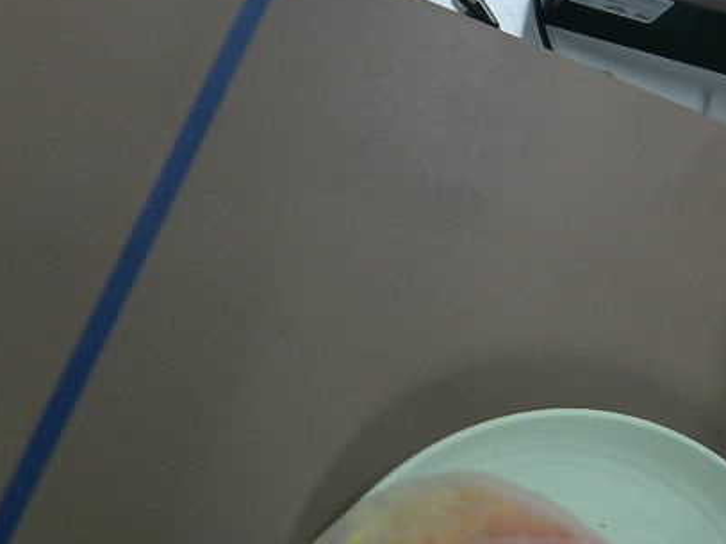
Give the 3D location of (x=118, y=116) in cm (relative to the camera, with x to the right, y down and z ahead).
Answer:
(-10.4, -6.6, 35.0)

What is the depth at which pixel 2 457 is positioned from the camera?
332 millimetres

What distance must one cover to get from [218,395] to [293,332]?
0.129 ft

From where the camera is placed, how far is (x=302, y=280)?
1.160ft

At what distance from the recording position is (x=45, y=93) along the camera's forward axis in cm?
34.7

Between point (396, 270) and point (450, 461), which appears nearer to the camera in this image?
point (450, 461)

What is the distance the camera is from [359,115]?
0.364 metres

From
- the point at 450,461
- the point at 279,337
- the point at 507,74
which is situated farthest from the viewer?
the point at 507,74

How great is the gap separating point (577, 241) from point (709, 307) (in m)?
0.069

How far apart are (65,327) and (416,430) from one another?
15.1 centimetres

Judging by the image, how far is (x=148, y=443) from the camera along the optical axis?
1.115 feet

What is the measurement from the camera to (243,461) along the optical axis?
0.344 meters

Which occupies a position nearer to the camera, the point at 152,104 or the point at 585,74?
the point at 152,104

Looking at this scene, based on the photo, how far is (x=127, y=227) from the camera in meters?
0.346

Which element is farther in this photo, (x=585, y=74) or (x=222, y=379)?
(x=585, y=74)

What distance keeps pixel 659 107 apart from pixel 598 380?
0.132 meters

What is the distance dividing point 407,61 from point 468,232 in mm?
83

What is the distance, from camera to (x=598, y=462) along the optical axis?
1.148 feet

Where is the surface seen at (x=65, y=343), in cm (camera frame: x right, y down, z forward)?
(-12.0, 2.8, 33.9)

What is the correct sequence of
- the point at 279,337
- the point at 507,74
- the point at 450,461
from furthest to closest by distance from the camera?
the point at 507,74
the point at 279,337
the point at 450,461

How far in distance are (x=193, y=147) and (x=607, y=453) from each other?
218 millimetres

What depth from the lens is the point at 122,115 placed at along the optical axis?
350mm

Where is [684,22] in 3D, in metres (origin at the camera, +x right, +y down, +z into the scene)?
(0.166, -0.129, 0.412)
